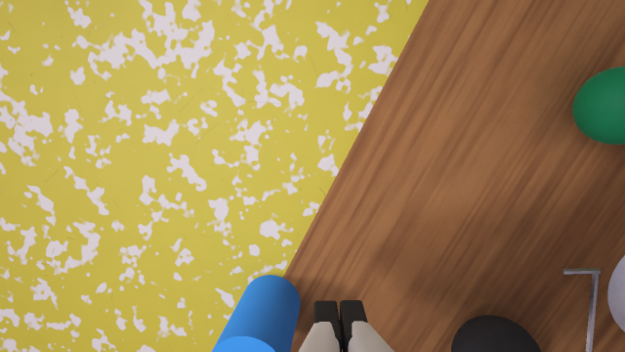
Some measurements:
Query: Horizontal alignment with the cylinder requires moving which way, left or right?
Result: left
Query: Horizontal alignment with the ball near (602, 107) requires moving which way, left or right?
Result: right
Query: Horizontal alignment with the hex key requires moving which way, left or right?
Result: right
